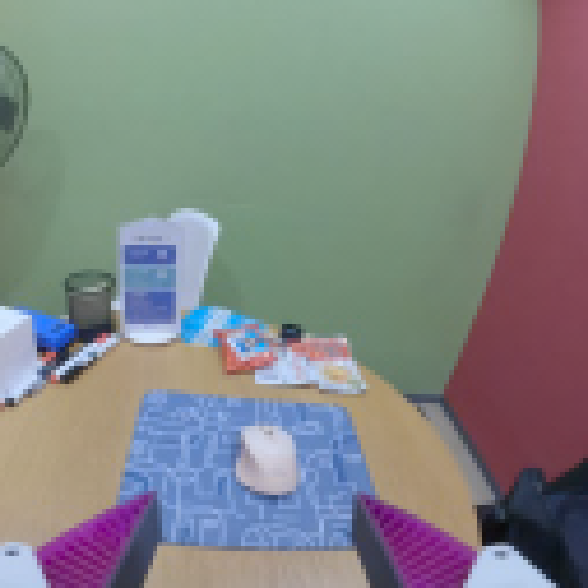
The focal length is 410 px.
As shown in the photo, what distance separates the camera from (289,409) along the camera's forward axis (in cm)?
56.7

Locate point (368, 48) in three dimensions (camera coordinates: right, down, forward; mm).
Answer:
(276, -869, 1209)

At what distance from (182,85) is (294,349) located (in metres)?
0.97

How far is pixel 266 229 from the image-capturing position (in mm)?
1438

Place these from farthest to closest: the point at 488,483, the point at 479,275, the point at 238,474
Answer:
the point at 479,275
the point at 488,483
the point at 238,474

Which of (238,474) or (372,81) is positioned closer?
(238,474)

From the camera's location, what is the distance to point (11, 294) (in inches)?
51.82

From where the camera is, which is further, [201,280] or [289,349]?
[201,280]

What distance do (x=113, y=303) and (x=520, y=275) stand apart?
4.930 feet

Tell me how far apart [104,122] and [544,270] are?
1.67 m

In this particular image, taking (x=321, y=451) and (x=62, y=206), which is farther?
(x=62, y=206)

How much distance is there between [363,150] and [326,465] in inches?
46.22

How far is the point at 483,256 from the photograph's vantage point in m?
1.64

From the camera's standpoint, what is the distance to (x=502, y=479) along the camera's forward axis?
4.572 ft

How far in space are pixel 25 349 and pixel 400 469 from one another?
558 millimetres

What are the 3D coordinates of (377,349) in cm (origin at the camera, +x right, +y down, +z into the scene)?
(36.9, 23.6, 174.7)

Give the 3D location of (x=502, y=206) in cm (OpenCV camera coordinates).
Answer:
(89.7, -40.3, 155.1)

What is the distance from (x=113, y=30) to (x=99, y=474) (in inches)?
51.96

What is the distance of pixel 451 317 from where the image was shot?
1742 mm

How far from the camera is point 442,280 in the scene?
1.66 metres

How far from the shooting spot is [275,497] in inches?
16.25

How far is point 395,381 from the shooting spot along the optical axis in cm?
184.2

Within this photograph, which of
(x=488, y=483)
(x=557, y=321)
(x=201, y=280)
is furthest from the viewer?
(x=488, y=483)
